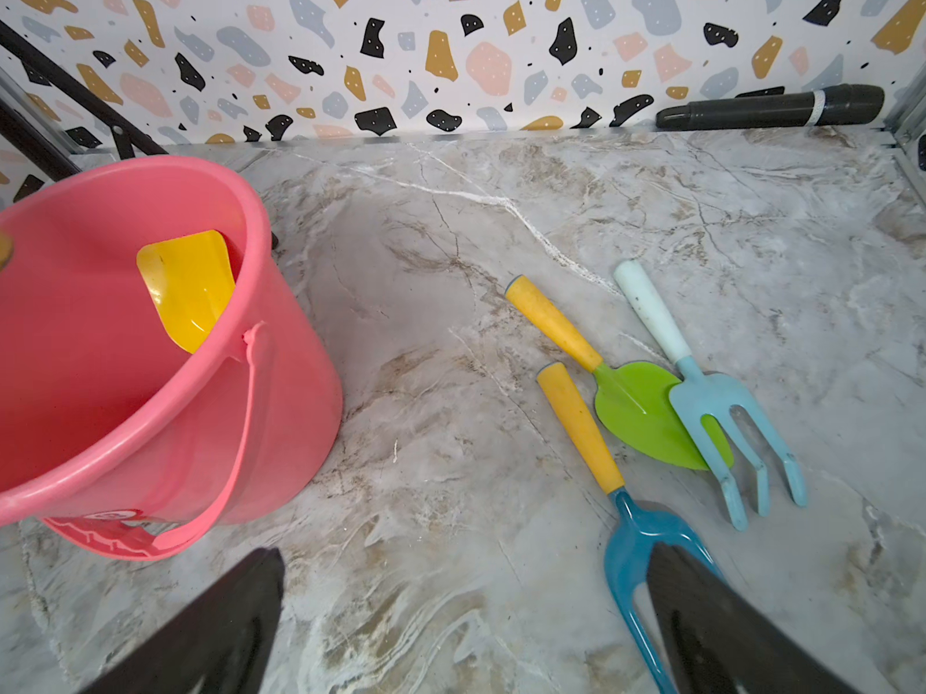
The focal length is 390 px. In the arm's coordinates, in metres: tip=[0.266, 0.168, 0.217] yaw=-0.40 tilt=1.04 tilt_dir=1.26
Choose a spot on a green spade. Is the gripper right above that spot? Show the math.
Green spade: pixel (636, 408)
Where the gripper would land: (513, 596)
Offset right in the picture ~ 0.106 m
Offset up in the picture ~ 0.122 m
Picture right, in the arm's axes = (cos(yaw), sin(yaw)) = (cos(-0.40), sin(-0.40)) = (0.921, -0.389)
Picture up, in the arm's axes = (-sin(yaw), cos(yaw)) = (0.389, 0.921)
Move = offset right * picture right + offset up * picture up = 0.106 * (0.921, -0.389) + 0.122 * (0.389, 0.921) = (0.145, 0.071) m
Goal = tip + move = (0.266, 0.168) + (0.145, 0.071) = (0.411, 0.239) m
Length of the move = sqrt(0.145**2 + 0.071**2) = 0.161 m
Lined up (within 0.02 m)? 0.161 >= 0.02, so no
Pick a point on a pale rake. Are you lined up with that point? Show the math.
Pale rake: pixel (720, 413)
Where the gripper would land: (513, 596)
Offset right in the picture ~ 0.163 m
Offset up in the picture ~ 0.111 m
Picture right, in the arm's axes = (cos(yaw), sin(yaw)) = (cos(-0.40), sin(-0.40)) = (0.921, -0.389)
Picture up, in the arm's axes = (-sin(yaw), cos(yaw)) = (0.389, 0.921)
Move = offset right * picture right + offset up * picture up = 0.163 * (0.921, -0.389) + 0.111 * (0.389, 0.921) = (0.193, 0.039) m
Goal = tip + move = (0.266, 0.168) + (0.193, 0.039) = (0.459, 0.207) m
Length of the move = sqrt(0.193**2 + 0.039**2) = 0.197 m
Lined up (within 0.02 m)? 0.197 >= 0.02, so no
